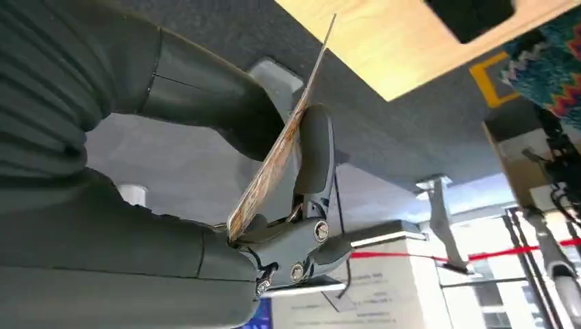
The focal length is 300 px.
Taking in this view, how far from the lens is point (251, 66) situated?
1.49 metres

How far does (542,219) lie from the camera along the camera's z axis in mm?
1496

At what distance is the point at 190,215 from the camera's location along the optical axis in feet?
12.18

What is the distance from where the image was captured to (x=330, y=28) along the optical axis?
0.37 meters

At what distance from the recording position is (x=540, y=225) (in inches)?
58.33

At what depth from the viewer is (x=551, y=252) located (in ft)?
4.63
